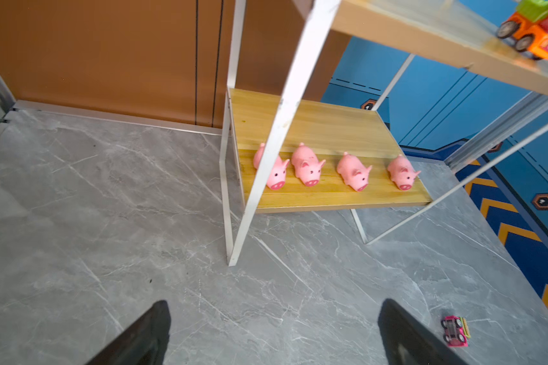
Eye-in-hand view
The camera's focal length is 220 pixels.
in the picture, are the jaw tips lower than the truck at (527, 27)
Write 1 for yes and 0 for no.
1
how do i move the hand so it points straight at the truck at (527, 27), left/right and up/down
right: 21.4 cm; up: 11.9 cm
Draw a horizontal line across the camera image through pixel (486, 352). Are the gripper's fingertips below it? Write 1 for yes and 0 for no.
0
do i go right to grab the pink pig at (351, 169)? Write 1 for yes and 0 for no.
1
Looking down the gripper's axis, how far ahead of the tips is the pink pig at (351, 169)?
~19.4 cm
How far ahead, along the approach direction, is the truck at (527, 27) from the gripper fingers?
~15.5 cm
